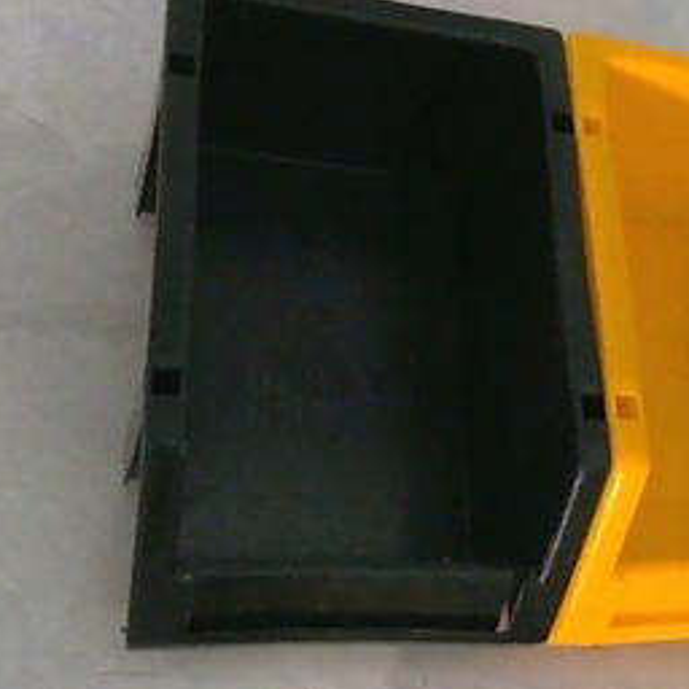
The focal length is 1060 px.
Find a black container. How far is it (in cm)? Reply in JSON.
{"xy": [370, 445], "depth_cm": 34.2}
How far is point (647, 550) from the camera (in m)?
0.358
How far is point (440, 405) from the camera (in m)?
0.354
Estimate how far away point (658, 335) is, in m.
0.391
